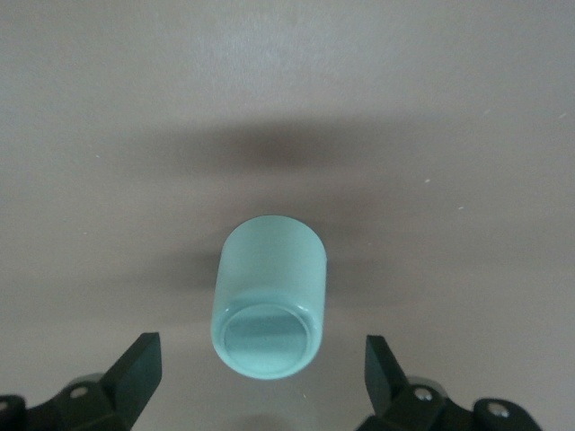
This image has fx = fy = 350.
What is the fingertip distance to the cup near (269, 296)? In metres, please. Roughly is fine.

Approx. 0.02 m.

